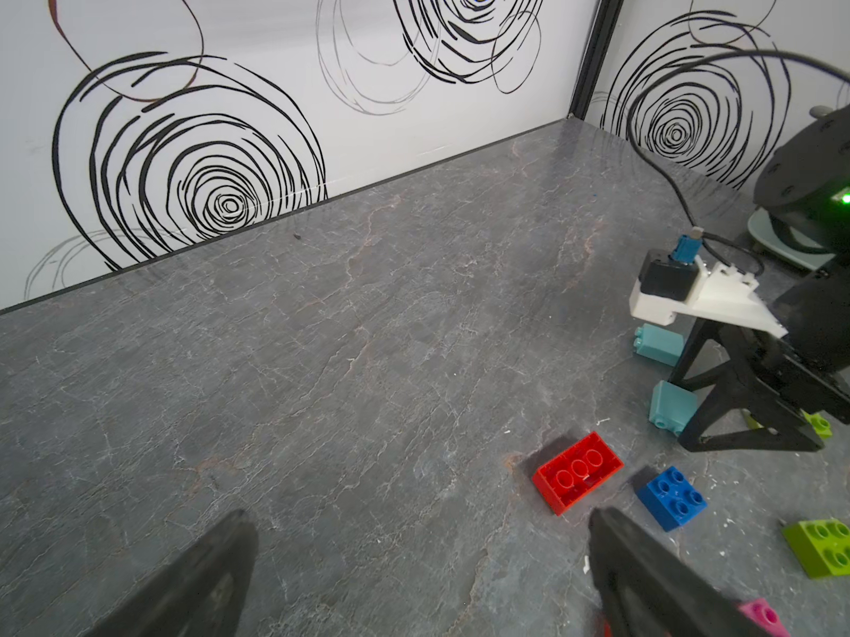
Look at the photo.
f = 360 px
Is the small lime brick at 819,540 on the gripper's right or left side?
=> right
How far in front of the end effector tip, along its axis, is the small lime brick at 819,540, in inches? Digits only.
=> 3.9
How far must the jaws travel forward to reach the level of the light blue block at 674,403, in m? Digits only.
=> 0.198
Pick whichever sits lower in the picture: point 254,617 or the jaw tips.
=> point 254,617
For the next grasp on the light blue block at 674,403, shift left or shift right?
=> right
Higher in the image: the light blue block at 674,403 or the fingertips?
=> the light blue block at 674,403
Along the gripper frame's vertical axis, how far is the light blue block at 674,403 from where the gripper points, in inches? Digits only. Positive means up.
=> -4.8
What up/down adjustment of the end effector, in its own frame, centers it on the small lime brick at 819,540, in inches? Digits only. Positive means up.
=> -6.2
